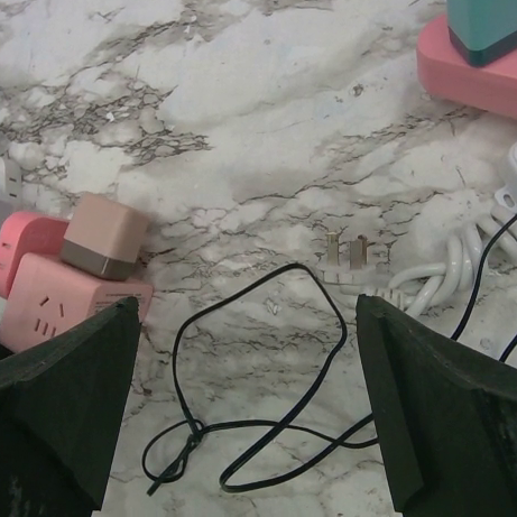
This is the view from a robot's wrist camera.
If the gripper swept sideways toward the socket, which of its sides, right or left, would the gripper reach first, as seen from the camera?
A: right
B: left

B

Would you agree or disagree that, from the camera's view, the socket is not on the gripper's right?
A: disagree
B: agree

A

